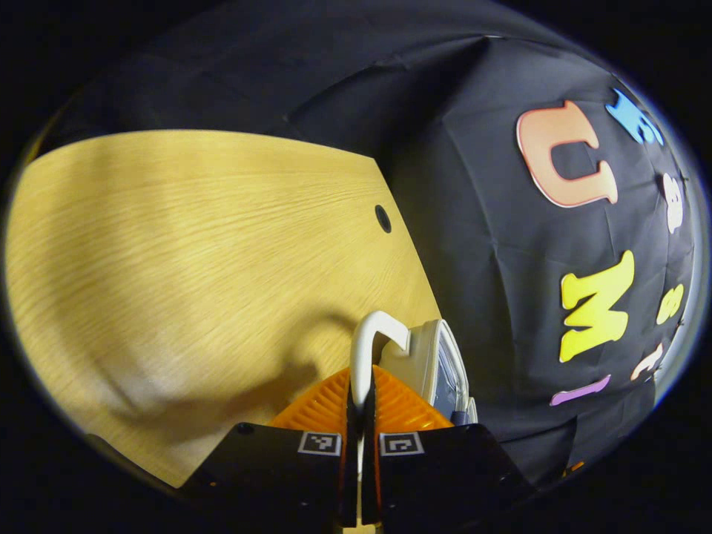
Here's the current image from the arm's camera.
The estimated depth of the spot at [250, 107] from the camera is 31.6 cm.
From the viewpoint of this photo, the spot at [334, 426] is 7.6 cm away.
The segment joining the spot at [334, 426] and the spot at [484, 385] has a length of 74.7 cm.
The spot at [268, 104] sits 32.4 cm from the camera.
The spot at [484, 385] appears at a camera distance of 58.2 cm.
